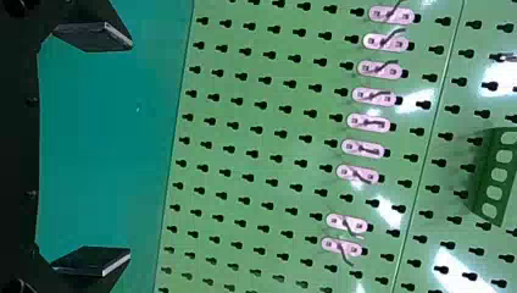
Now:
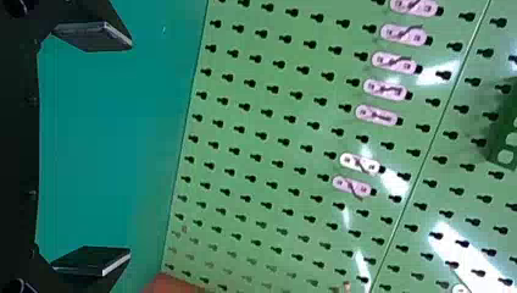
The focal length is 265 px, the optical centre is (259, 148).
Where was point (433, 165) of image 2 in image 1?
[420, 220]
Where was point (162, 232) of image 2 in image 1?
out of view
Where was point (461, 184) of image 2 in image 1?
[451, 238]
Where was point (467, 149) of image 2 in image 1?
[451, 202]
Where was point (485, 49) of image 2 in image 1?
[452, 105]
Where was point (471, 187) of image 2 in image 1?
[461, 240]
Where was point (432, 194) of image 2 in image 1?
[424, 250]
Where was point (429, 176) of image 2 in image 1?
[418, 231]
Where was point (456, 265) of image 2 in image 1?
out of view
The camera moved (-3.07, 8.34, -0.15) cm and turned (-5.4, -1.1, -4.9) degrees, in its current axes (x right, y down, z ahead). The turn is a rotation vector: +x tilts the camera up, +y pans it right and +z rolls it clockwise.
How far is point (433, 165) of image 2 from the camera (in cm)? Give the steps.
Match in image 1: (420, 220)
Lens distortion: small
Without the rotation = (420, 220) rotated by (5.4, 1.1, 4.9) degrees = (418, 208)
Parallax in y = 208 − 165 = 43 px
Pixels from centre = 208 − 148 = 60 px
Depth = (focal length × move down − pixels from centre × move ahead) / parallax = (265 × 8.34 − 60 × (-0.15)) / 43 = (2210.1 − (-9)) / 43 = 2219.1 / 43 = 51.6 cm
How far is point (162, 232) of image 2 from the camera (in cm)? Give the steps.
Match in image 1: out of view, so can't triangulate
Depth ≈ 65.7 cm
